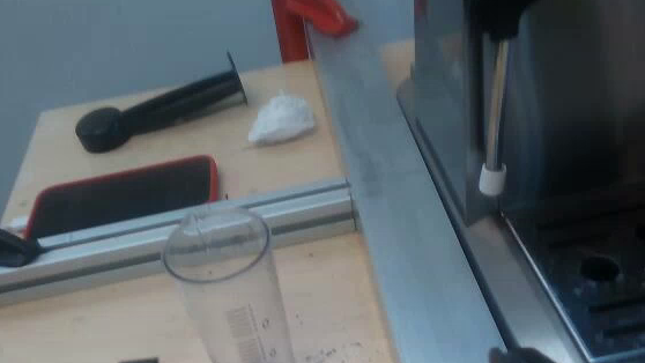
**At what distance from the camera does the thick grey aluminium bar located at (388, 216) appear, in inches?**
16.7in

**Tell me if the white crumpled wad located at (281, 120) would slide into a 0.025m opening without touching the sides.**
no

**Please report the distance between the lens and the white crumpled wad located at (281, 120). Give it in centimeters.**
59.3cm

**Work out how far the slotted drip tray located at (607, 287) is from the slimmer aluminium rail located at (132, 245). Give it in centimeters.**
30.1cm

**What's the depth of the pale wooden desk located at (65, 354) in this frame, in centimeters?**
45.7cm

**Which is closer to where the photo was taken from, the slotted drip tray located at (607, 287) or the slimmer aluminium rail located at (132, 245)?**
the slotted drip tray

